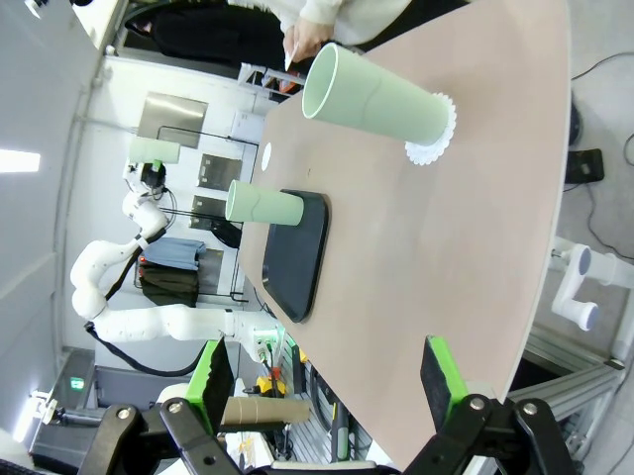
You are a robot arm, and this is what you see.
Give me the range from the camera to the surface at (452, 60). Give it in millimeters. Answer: About 397 mm
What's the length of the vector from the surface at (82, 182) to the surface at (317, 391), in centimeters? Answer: About 427.9 cm
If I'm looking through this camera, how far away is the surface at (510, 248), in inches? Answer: About 11.9 in
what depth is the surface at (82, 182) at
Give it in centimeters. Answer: About 377.2 cm
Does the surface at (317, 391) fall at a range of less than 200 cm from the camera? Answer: Yes
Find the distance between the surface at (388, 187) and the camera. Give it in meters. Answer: About 0.499 m
